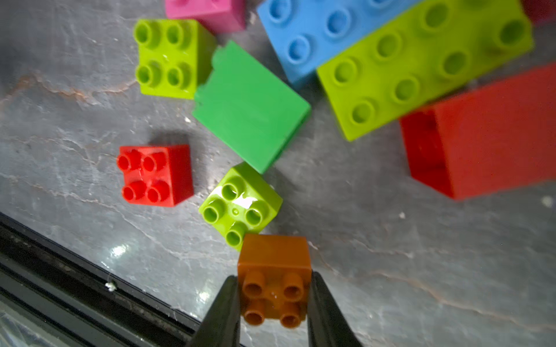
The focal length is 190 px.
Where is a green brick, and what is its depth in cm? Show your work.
Location: (250, 109)
Edge pixels: (210, 76), (288, 141)
Span in pixels = √((288 − 210)² + (141 − 76)²) = 102 px
True span ≈ 4.0 cm
Depth = focal length × true span ÷ span in pixels = 190 × 4.0 ÷ 102 = 7.5 cm
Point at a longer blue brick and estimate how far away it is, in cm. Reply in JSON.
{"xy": [311, 28], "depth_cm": 7.6}
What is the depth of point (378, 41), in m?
0.071
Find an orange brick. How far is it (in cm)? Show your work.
Location: (275, 271)
Edge pixels: (238, 279), (309, 283)
Span in pixels = √((309 − 238)² + (283 − 279)²) = 71 px
True span ≈ 3.1 cm
Depth = focal length × true span ÷ span in pixels = 190 × 3.1 ÷ 71 = 8.3 cm
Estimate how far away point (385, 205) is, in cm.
10.2
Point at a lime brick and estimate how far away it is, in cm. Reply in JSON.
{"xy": [448, 40], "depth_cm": 6.8}
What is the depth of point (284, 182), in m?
0.111
